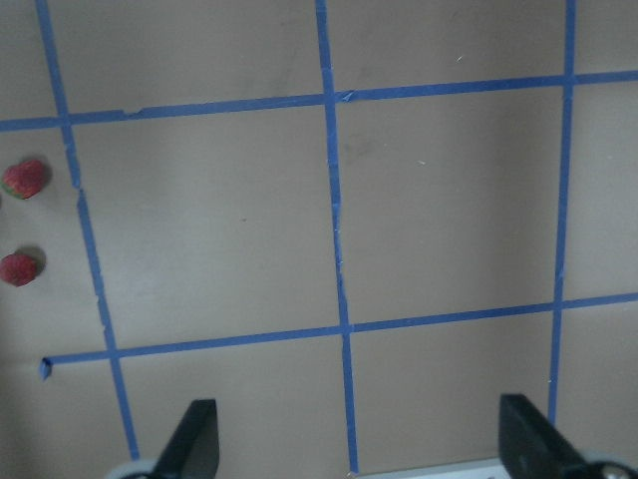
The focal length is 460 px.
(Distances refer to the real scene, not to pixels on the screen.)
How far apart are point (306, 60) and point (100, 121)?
0.645ft

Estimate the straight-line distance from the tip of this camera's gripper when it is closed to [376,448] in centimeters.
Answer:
41.7

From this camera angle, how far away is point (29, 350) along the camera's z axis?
0.469 m

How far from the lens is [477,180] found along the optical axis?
0.465 meters

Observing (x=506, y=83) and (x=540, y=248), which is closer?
(x=506, y=83)

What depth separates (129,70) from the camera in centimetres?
41.4

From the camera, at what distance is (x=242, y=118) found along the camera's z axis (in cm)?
43.2

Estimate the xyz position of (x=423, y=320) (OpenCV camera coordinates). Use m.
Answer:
(0.110, 0.086, 0.498)

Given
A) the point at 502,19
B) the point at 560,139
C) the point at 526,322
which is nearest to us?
the point at 502,19

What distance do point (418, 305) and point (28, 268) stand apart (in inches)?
15.14

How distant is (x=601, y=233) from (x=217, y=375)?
436 mm

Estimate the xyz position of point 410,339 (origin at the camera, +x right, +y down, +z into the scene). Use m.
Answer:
(0.097, 0.107, 0.502)

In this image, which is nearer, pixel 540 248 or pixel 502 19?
pixel 502 19

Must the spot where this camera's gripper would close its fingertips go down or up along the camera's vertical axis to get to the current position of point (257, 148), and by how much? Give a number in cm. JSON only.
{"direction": "up", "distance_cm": 14.6}

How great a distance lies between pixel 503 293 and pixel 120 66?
441mm

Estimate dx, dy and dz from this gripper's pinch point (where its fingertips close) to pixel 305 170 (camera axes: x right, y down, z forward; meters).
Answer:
(-0.027, -0.126, 0.288)

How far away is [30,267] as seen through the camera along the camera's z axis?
17.07 inches

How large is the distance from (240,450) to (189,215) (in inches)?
10.70

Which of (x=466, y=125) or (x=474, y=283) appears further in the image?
(x=474, y=283)

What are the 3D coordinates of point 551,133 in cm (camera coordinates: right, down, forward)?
(23.0, -10.7, 46.0)

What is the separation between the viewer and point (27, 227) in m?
0.439

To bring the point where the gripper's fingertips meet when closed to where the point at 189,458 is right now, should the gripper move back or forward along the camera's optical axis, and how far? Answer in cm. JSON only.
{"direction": "back", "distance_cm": 4.5}

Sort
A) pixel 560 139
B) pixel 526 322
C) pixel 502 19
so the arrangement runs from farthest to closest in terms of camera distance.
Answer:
pixel 526 322, pixel 560 139, pixel 502 19

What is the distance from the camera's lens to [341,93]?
17.09 inches

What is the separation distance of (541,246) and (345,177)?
0.223m

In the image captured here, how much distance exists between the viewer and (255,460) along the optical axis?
523mm

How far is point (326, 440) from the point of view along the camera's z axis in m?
0.525
